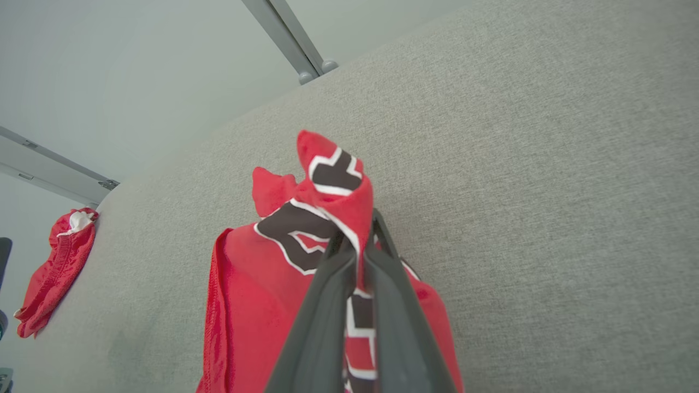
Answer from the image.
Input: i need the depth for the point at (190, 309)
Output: About 27.0 centimetres
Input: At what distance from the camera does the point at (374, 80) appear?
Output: About 31.4 centimetres
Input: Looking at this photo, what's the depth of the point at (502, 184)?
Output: About 18.7 centimetres
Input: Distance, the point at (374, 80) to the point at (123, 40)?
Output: About 67.4 centimetres
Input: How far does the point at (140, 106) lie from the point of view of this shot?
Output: About 77.4 centimetres
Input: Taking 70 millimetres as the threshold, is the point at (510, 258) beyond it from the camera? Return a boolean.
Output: True
